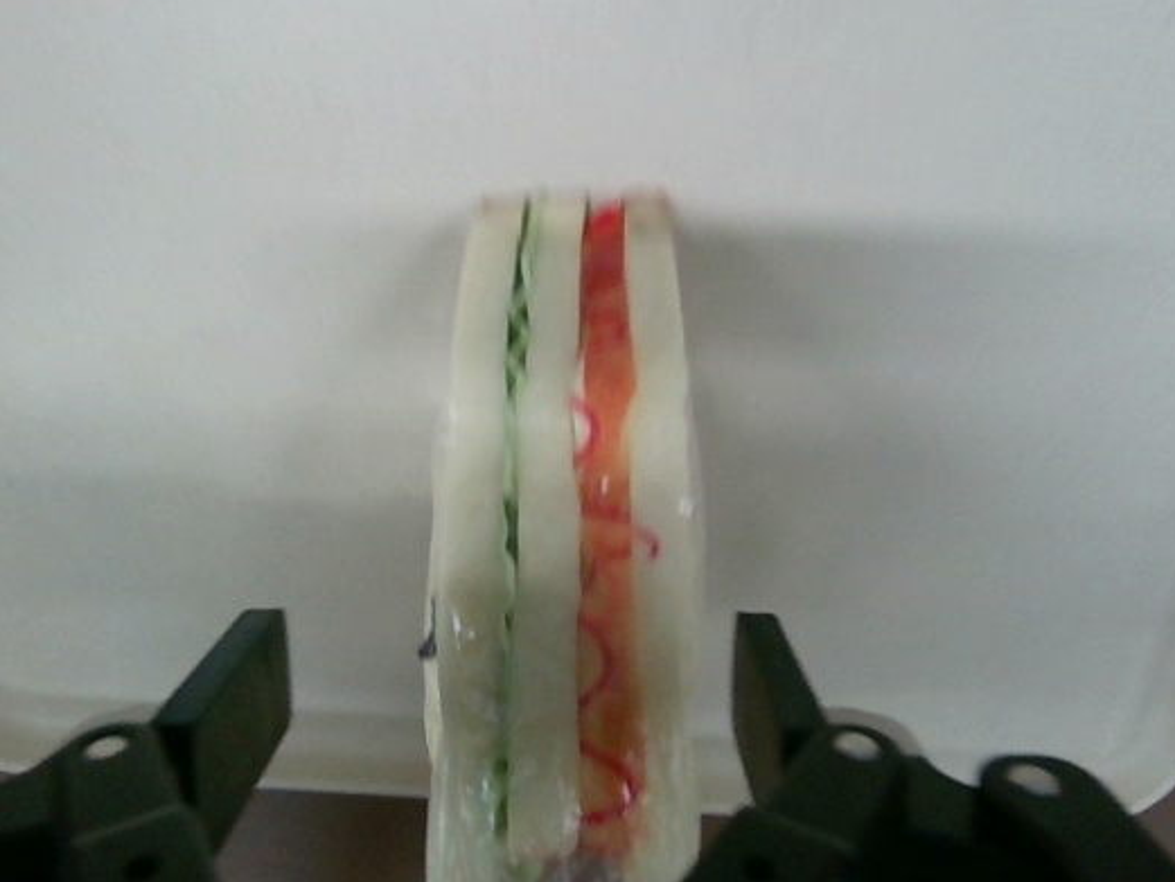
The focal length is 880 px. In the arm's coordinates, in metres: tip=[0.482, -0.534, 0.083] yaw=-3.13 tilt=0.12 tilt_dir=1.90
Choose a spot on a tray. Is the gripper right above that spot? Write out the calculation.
Tray: at (201, 66)
Going straight down, the gripper lands at: (516, 634)
Gap right in the picture ≈ -0.073 m
Gap up in the picture ≈ 0.105 m
Picture right, in the arm's axes = (cos(yaw), sin(yaw)) = (cos(-3.13), sin(-3.13)) = (-1.000, -0.012)
Picture up, in the arm's axes = (-sin(yaw), cos(yaw)) = (0.012, -1.000)
Move = gap right × picture right + gap up × picture up = -0.073 × (-1.000, -0.012) + 0.105 × (0.012, -1.000) = (0.074, -0.104) m
New position = tip + move = (0.482, -0.534) + (0.074, -0.104) = (0.556, -0.638) m
Distance to move = √(0.074² + (-0.104)²) = 0.128 m
Lined up (within 0.02 m)? 0.128 ≥ 0.02, so no
